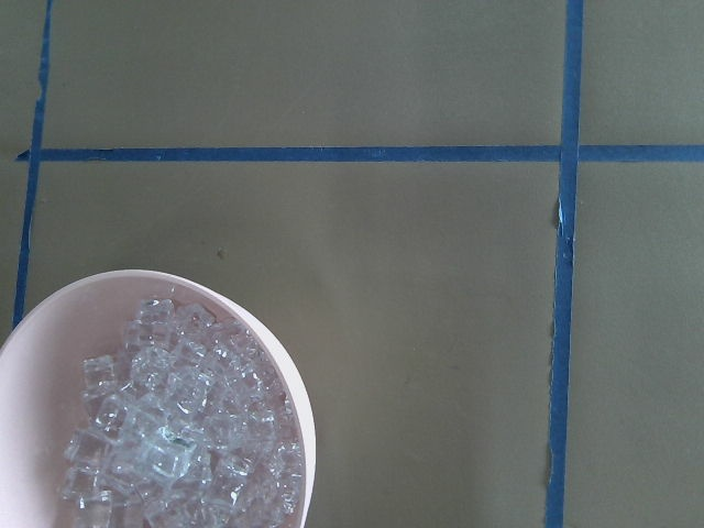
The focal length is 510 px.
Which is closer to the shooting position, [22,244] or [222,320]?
[222,320]

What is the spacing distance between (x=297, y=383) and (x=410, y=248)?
121 millimetres

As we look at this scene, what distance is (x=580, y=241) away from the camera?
0.318 metres

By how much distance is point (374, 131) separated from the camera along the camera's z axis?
1.155 feet

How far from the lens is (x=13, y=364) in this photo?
0.983 ft

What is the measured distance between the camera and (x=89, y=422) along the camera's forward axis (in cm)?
33.7

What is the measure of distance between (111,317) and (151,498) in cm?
11.7

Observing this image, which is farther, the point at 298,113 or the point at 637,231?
the point at 298,113

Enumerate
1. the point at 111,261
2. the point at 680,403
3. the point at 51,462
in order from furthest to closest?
the point at 111,261 > the point at 51,462 > the point at 680,403

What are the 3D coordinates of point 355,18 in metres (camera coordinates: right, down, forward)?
(0.002, -0.173, 0.361)

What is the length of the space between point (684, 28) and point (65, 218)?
17.98 inches

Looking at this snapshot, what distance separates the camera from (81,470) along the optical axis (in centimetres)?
33.0

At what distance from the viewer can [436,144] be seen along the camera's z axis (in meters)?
0.342

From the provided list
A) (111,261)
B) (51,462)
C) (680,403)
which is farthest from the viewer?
(111,261)

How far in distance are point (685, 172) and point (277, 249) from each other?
10.45 inches

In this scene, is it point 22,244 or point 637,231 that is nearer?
point 637,231

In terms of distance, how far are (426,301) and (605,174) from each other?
13.7cm

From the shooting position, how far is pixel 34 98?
0.418 metres

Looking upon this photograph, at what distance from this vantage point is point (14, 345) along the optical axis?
294mm

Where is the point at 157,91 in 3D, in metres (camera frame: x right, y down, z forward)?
(-0.151, -0.132, 0.392)

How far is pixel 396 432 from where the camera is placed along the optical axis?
335 millimetres

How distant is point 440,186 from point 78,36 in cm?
32.0

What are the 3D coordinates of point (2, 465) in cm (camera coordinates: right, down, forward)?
(-21.0, 12.2, 30.3)
